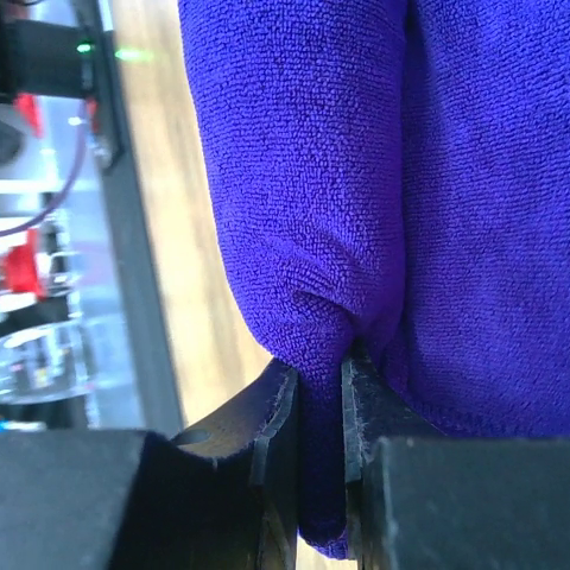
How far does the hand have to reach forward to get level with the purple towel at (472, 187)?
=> 0.4 in
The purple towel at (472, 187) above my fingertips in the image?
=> yes
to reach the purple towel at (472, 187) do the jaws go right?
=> yes
